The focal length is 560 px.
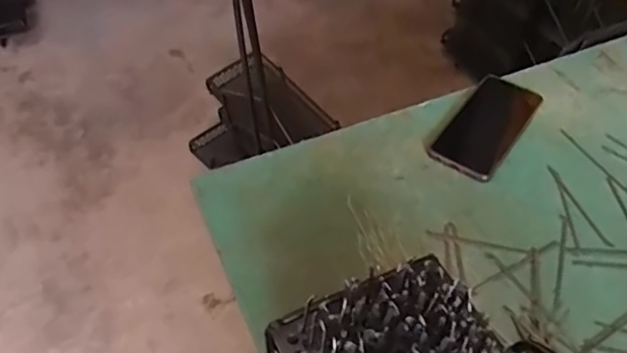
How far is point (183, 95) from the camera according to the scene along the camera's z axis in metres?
1.638

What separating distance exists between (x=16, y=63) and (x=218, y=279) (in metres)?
1.029

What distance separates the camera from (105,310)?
117.9 cm

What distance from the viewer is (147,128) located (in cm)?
161.9

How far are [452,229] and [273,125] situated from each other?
23.36 inches

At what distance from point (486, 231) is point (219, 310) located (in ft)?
2.473

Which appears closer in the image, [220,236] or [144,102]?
[220,236]

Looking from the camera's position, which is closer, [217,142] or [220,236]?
[220,236]

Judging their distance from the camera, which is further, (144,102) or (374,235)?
(144,102)

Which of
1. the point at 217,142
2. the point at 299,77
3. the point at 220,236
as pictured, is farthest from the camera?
the point at 299,77

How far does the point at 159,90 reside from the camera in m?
1.659

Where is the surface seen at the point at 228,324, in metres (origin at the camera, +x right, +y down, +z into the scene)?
(-0.175, 0.306, 1.166)

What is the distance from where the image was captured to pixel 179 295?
1210 millimetres

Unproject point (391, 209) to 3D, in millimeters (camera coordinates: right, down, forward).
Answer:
(81, 34, 586)

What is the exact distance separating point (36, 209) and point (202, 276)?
517 millimetres

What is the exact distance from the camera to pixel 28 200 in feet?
4.658

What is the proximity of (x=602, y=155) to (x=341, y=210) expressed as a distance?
0.307 metres

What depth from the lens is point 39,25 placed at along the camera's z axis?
1999 mm

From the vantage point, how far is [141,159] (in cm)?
144.1

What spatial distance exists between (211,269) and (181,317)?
0.118 m

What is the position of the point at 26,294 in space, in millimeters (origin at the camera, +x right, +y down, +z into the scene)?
(-615, 253, 1208)

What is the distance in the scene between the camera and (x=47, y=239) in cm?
127.4

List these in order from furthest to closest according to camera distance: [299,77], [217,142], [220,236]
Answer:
[299,77], [217,142], [220,236]
